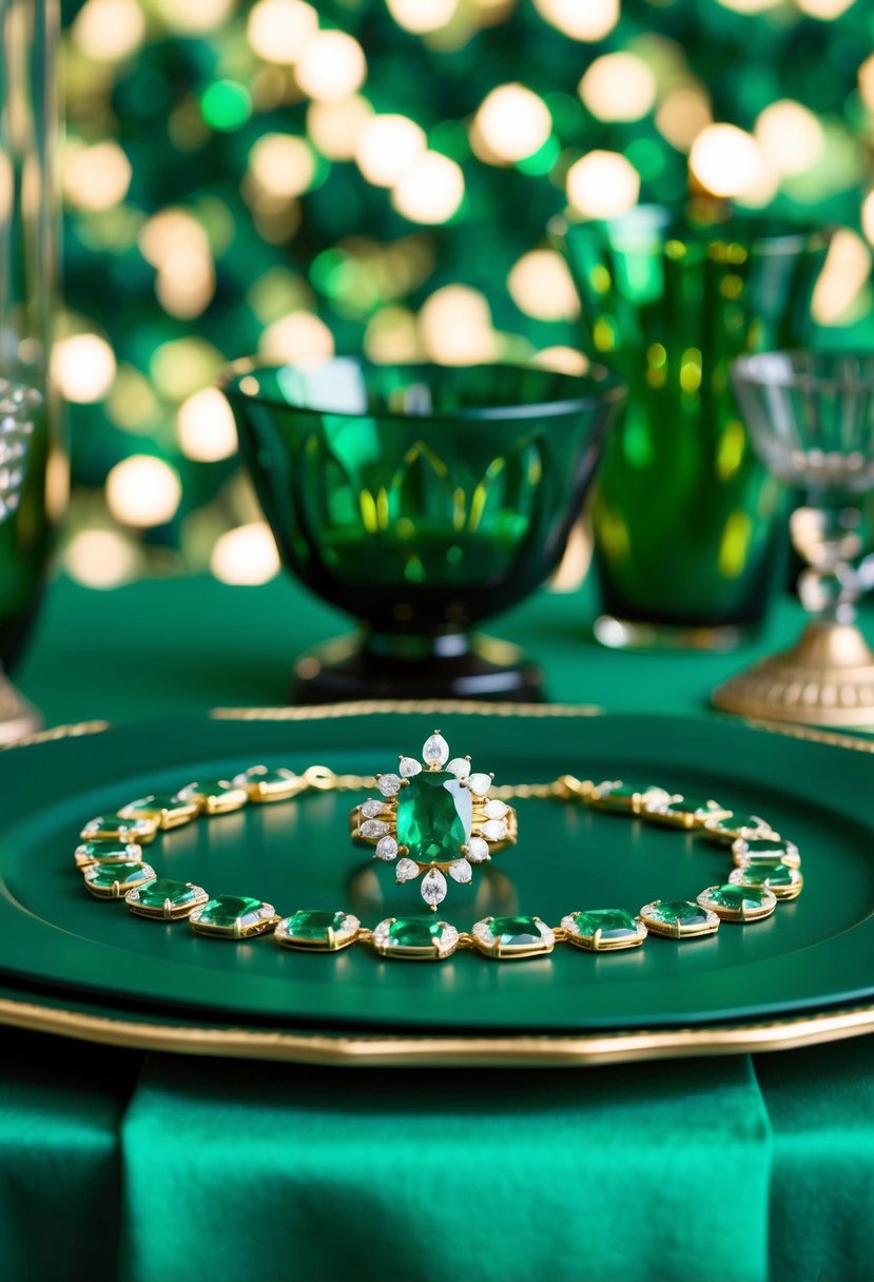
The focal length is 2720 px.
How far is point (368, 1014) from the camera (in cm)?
52.7
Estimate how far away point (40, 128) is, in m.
0.816
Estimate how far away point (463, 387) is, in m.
0.848
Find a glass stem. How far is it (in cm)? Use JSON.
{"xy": [828, 558], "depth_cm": 81.5}
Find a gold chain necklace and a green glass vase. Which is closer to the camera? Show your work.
Gold chain necklace: pixel (428, 935), depth ≈ 56.8 cm
Green glass vase: pixel (685, 414), depth ≈ 86.2 cm
Compare the depths: 56.8 < 86.2
Closer to the camera: gold chain necklace
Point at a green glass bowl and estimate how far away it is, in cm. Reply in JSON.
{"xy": [421, 508], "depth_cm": 76.9}
